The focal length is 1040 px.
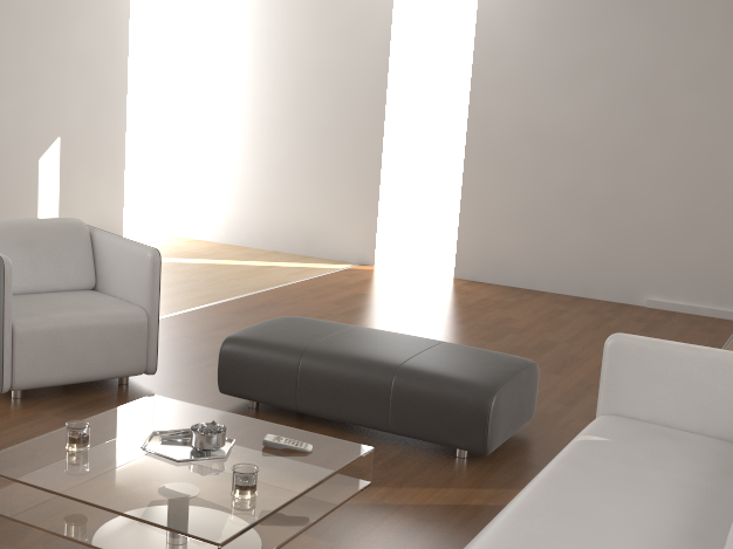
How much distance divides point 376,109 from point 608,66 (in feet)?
6.15

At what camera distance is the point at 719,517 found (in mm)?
2874

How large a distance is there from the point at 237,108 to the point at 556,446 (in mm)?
5445

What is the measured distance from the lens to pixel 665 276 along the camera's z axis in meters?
7.69

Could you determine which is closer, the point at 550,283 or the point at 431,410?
the point at 431,410

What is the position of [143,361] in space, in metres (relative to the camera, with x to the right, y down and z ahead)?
(-1.04, 0.41, 4.81)

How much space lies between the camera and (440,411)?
13.7ft

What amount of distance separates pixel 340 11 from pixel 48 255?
429 centimetres

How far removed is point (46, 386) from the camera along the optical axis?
4.54 m

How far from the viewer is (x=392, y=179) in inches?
346

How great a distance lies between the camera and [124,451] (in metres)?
3.18

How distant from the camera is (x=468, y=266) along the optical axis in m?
8.34

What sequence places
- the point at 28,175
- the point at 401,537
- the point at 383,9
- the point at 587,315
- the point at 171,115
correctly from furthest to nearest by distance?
the point at 171,115 → the point at 383,9 → the point at 28,175 → the point at 587,315 → the point at 401,537

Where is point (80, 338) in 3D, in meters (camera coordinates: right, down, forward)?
(-1.28, 0.29, 4.57)

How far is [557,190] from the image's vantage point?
7948 mm

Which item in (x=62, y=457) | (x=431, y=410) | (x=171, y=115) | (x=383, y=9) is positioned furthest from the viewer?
(x=171, y=115)

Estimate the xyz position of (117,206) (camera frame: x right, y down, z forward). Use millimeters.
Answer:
(-2142, -585, 8811)

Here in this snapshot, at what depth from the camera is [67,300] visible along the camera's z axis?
4850 mm

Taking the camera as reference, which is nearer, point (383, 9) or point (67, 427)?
point (67, 427)

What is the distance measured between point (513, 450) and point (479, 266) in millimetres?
3986

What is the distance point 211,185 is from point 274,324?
4.70 metres

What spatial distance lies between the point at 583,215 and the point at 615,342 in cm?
432
